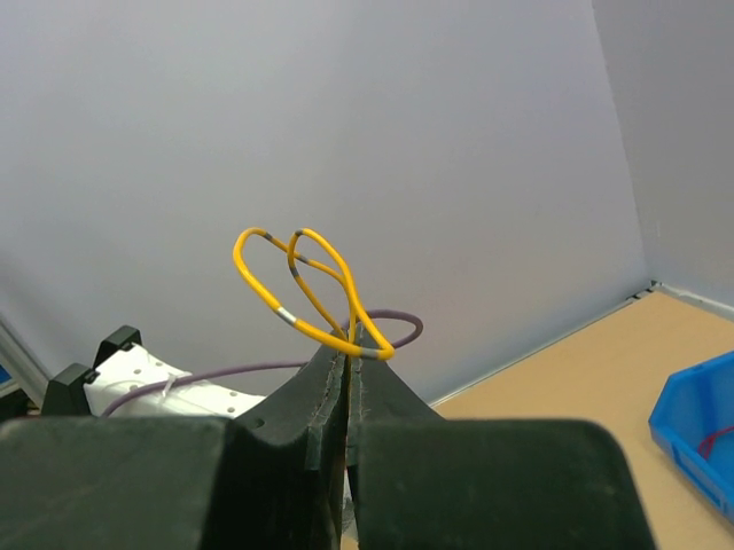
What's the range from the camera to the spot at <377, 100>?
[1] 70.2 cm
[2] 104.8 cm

[1]

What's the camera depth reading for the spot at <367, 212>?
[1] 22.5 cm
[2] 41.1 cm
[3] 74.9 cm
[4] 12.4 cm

[3]

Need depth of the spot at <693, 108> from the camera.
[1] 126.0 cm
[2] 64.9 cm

[2]

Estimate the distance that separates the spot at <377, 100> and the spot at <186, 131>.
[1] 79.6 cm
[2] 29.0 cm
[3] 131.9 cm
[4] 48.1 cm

[2]

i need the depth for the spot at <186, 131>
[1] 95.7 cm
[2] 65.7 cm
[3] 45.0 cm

[2]

